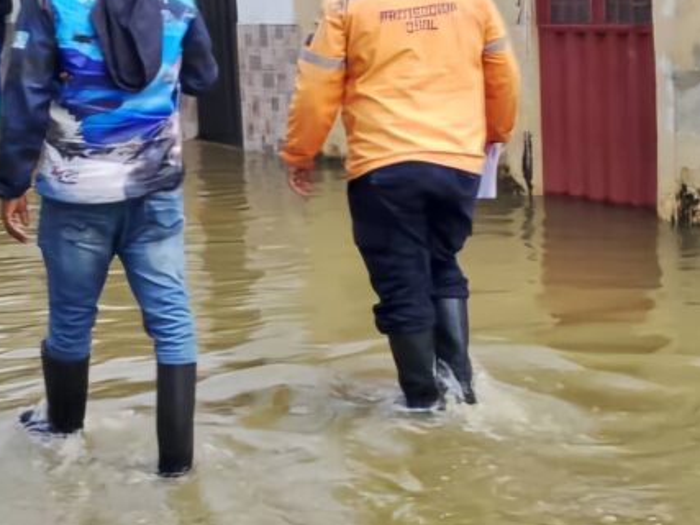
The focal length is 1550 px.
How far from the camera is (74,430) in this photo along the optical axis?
4.76 metres

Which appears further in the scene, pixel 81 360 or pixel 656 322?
pixel 656 322

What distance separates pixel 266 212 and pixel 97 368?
3.67 meters

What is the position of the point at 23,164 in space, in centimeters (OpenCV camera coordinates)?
(-89, -27, 423)

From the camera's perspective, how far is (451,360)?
4960 mm

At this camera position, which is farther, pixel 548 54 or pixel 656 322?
pixel 548 54

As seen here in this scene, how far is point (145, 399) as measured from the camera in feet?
17.5

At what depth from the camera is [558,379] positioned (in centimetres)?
534

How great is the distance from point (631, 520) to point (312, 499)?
2.87 ft

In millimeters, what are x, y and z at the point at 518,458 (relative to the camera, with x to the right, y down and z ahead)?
(491, 568, 4512)

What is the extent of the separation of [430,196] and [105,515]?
1334 millimetres

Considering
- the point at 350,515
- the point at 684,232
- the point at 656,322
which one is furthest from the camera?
the point at 684,232

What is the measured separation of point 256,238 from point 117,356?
2.58m

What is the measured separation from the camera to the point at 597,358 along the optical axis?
18.4 feet

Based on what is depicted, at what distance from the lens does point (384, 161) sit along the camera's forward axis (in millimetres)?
4621

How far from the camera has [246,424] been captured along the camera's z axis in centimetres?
501

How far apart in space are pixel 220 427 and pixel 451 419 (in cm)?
74

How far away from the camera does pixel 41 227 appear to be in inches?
176

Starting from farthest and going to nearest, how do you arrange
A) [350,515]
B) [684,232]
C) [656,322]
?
1. [684,232]
2. [656,322]
3. [350,515]

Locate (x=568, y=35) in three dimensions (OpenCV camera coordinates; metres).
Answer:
(1.26, -1.32, 8.93)

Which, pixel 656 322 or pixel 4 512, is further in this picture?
pixel 656 322

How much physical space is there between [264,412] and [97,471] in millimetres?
740

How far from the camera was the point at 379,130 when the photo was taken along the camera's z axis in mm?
4634
